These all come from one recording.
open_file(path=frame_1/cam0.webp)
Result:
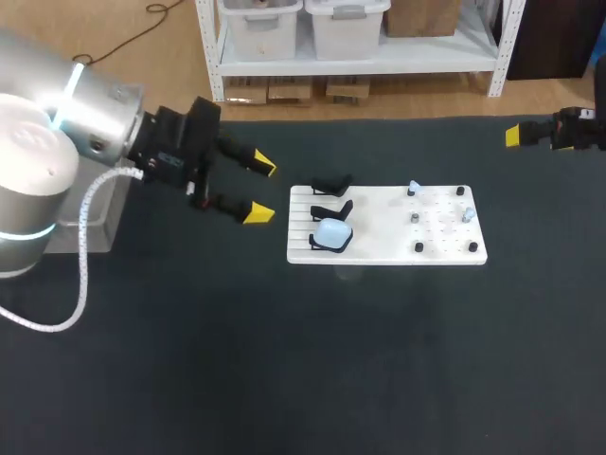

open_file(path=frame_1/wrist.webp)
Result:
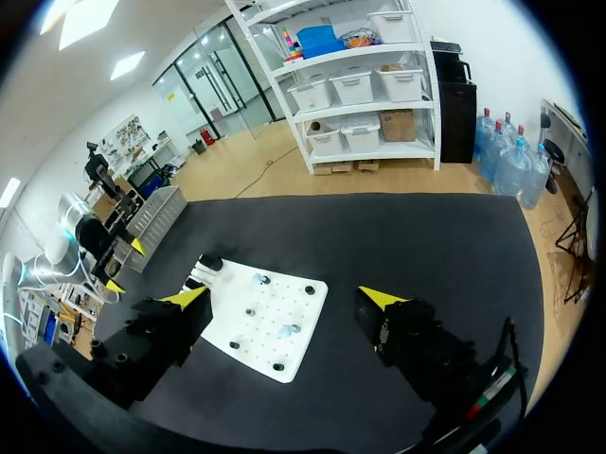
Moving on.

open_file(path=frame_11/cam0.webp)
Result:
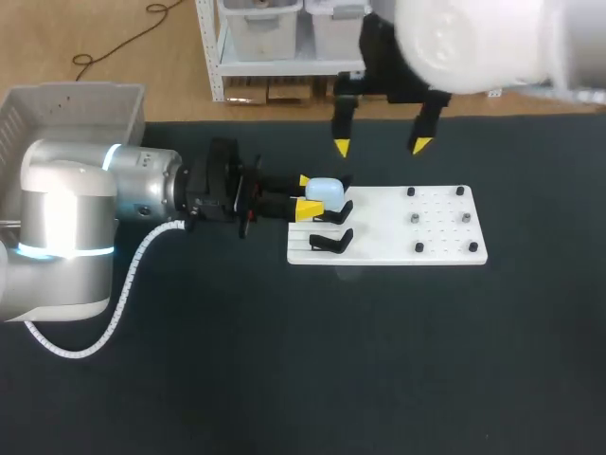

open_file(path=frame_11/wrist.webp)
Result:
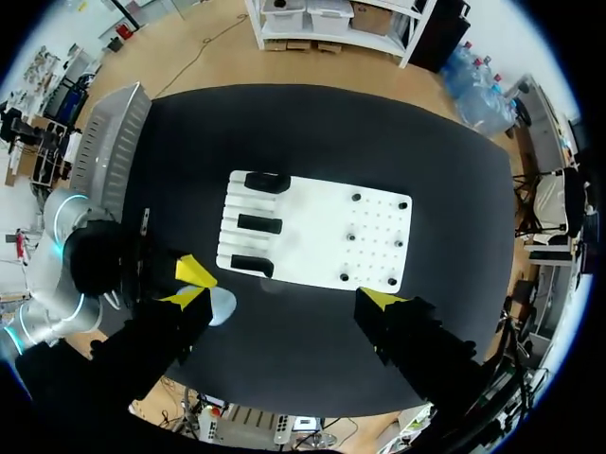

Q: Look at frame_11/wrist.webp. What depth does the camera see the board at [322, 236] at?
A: 11.3 in.
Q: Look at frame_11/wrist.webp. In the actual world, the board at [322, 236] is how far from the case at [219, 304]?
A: 7.1 in.
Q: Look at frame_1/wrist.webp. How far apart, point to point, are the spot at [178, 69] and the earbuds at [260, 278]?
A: 191.4 in.
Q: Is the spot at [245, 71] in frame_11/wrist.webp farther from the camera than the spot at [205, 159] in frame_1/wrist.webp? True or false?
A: False.
